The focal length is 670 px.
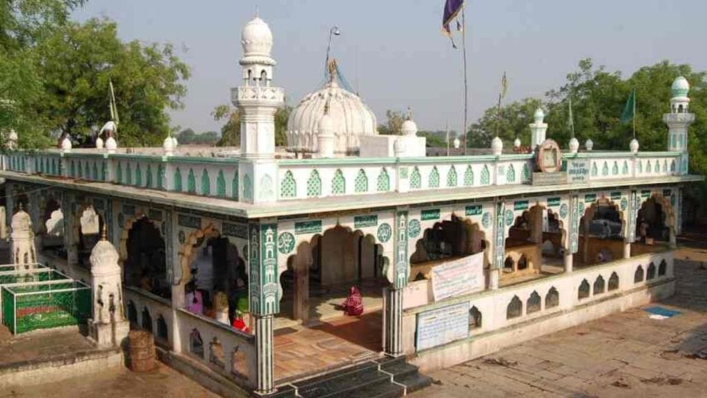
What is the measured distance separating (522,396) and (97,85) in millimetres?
18387

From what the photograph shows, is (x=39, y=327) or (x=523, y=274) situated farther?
(x=523, y=274)

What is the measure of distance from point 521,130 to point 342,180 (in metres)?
43.7

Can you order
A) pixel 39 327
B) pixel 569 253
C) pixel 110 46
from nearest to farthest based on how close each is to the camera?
pixel 39 327 → pixel 569 253 → pixel 110 46

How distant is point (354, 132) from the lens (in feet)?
50.5

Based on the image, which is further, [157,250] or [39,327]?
[157,250]

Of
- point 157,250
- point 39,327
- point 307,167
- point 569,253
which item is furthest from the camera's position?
point 157,250

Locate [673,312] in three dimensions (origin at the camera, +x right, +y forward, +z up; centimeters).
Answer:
(764, 1588, -271)

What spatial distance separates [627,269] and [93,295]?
474 inches

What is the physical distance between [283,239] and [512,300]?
5902 millimetres

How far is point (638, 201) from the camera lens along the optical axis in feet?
52.5

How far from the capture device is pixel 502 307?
13031 mm

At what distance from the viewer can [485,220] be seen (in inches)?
491

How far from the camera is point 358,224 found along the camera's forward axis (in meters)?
10.3

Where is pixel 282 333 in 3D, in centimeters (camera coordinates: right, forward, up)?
(-131, 1233, -249)

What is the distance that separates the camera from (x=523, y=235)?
17906 mm

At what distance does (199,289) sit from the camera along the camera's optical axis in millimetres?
14852

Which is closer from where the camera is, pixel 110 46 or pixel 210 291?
pixel 210 291

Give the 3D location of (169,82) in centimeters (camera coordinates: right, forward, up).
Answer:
(-720, 2605, 455)

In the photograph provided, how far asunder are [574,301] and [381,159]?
22.4ft

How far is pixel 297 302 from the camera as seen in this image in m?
12.9

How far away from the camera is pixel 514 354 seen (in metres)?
12.7

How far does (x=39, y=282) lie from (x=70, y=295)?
67cm
